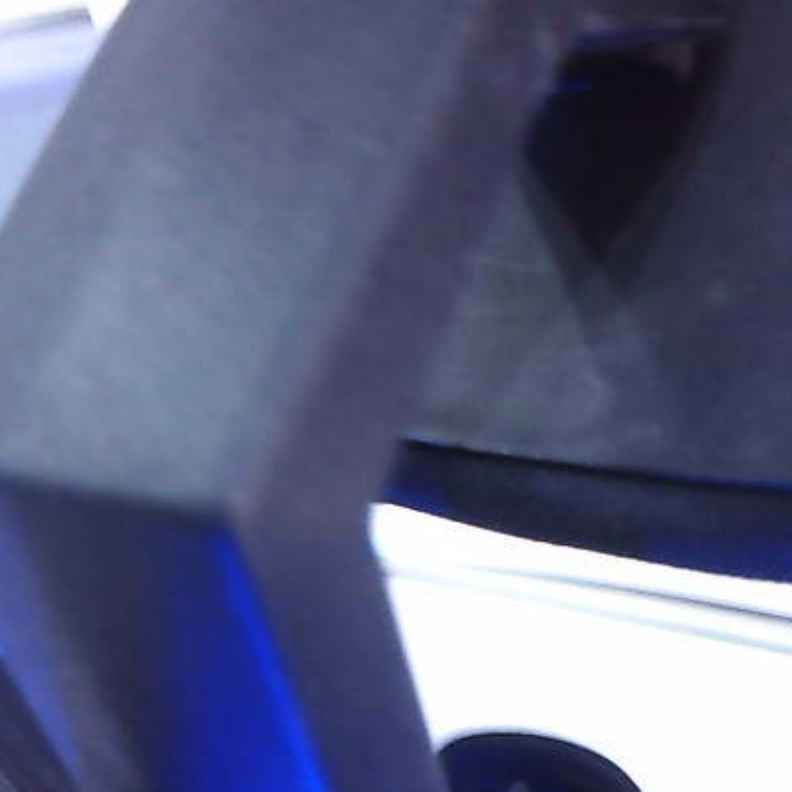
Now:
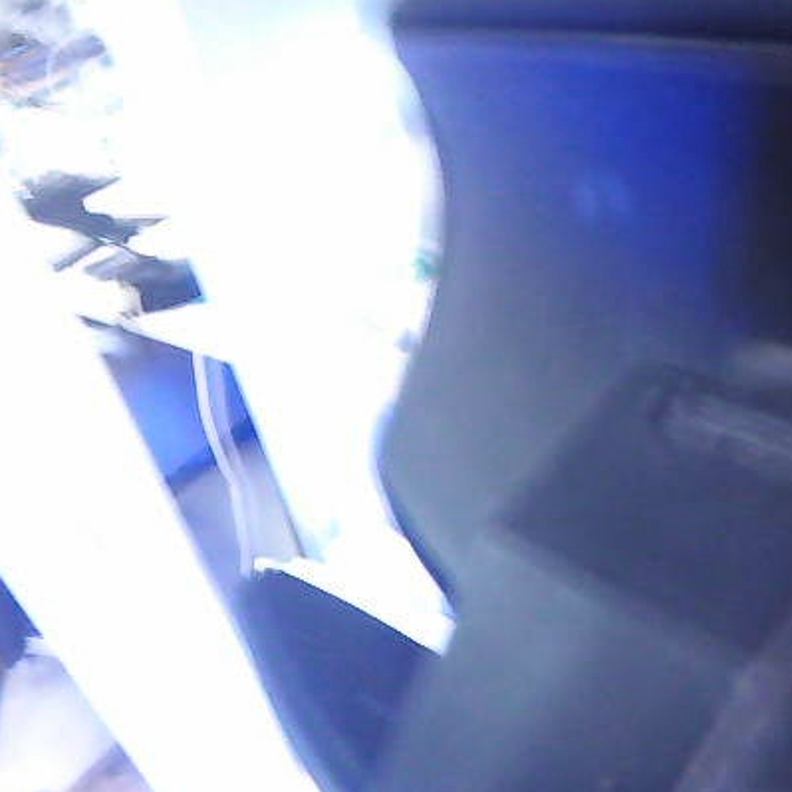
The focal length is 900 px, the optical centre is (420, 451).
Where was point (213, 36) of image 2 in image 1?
out of view
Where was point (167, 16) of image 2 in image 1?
out of view
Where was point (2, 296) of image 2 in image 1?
out of view
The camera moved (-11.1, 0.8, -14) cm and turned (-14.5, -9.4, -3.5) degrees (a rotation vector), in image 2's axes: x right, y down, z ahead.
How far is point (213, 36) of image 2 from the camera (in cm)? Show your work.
In image 1: out of view, so can't triangulate
Depth by eye ≈ 88.3 cm
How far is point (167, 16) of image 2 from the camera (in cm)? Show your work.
In image 1: out of view, so can't triangulate
Depth by eye ≈ 83.8 cm
